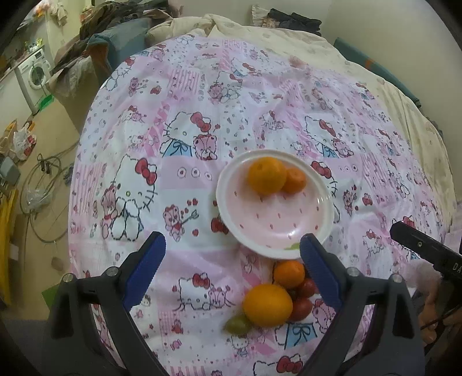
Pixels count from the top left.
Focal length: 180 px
[request] With a dark bar growing down from the image's top, would the smaller tangerine at 296,182 stay uncovered longer than the green fruit at 238,325?
[reply] no
[request] If the smaller tangerine at 296,182 and the green fruit at 238,325 swapped places, would the smaller tangerine at 296,182 look smaller to the camera afterward?
[reply] no
[request] If I'm setting the large orange at 267,175 down, will it need less room than the green fruit at 238,325?
[reply] no
[request] With y measured upward from the image's bottom edge, is the y of the green fruit at 238,325 greater than the y of the large orange at 267,175?
[reply] no
